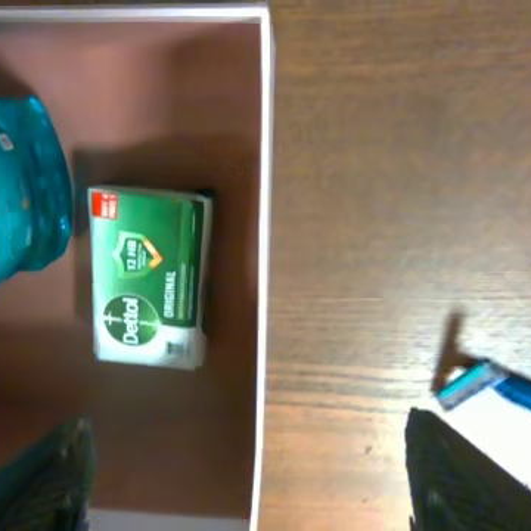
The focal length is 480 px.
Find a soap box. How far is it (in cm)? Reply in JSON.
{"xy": [151, 276], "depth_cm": 22.3}
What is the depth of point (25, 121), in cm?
19.7
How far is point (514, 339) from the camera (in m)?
0.245
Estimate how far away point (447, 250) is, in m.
0.233
